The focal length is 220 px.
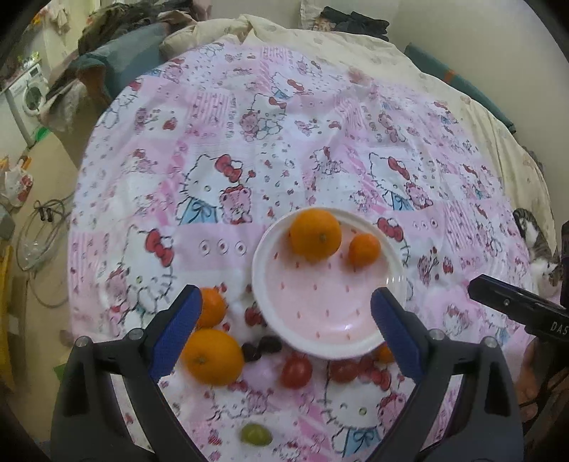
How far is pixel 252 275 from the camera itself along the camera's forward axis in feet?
0.769

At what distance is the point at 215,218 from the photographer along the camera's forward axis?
272 millimetres

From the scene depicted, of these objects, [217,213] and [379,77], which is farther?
[379,77]

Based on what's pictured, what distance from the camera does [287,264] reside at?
0.273 m

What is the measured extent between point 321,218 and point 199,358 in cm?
19.9

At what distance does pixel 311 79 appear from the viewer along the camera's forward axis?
521 millimetres

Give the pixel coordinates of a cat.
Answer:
(537, 245)

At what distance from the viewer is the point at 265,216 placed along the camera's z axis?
29.2 cm

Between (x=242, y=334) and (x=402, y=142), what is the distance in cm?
48.4

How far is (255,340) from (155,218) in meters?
0.192

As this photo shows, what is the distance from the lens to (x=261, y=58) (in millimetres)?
485

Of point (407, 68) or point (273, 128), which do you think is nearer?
point (273, 128)

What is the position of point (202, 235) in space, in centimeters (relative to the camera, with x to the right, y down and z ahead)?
(-10.2, 0.8, 25.7)

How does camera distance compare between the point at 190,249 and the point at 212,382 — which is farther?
the point at 190,249

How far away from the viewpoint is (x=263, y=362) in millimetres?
207

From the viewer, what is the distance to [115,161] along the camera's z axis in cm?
27.2

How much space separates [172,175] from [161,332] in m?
0.280

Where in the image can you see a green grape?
(254,434)

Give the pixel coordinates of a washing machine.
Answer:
(28,100)

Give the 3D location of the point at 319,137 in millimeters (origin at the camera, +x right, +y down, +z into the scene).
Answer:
(64, -171, 384)

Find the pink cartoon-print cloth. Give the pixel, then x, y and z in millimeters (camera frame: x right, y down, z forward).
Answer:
(285, 149), at (-1, -130, 346)
